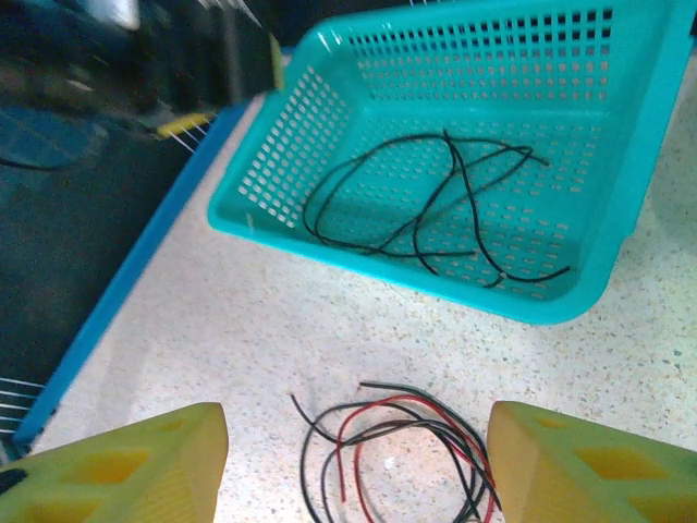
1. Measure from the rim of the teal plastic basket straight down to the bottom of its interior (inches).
approximately 4.0 in
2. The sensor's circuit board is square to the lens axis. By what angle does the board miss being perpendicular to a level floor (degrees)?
approximately 51 degrees
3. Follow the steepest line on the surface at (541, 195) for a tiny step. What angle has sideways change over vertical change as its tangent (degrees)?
approximately 86 degrees
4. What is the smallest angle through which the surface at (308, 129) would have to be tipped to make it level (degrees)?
approximately 77 degrees
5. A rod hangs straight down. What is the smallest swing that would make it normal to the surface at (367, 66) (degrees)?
approximately 78 degrees
